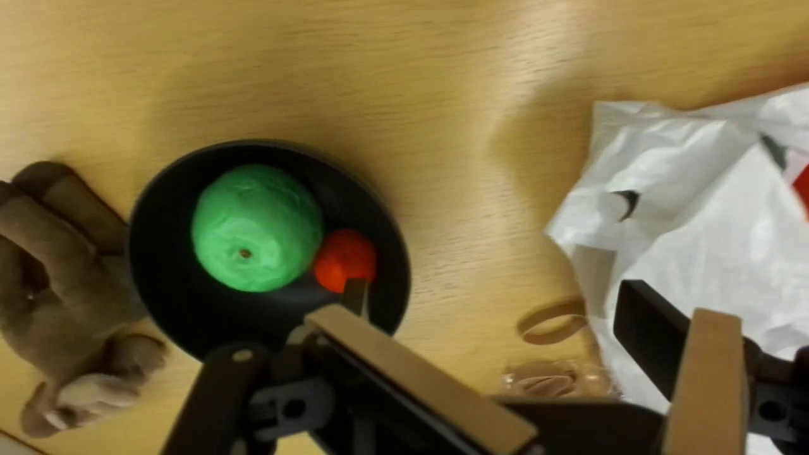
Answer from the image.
Q: How wide is the green round fruit near column 253, row 233 from the gripper's point of view? Answer in centimetres.
A: 7.5 cm
Q: Which object, the black bowl near column 253, row 316 or the smaller red ball near column 346, row 255, has more distance to the camera?
A: The black bowl
